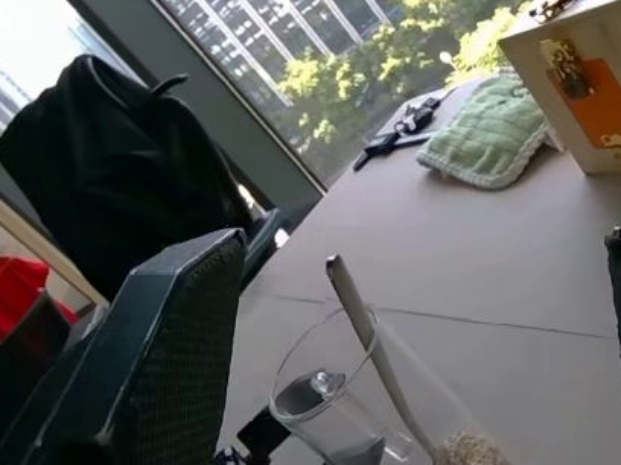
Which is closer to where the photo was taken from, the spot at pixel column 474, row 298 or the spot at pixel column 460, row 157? The spot at pixel column 474, row 298.
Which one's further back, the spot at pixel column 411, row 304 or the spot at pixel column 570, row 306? The spot at pixel column 411, row 304.
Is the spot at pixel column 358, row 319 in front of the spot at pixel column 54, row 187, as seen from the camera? Yes.
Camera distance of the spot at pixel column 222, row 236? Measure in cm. About 9.8 cm.
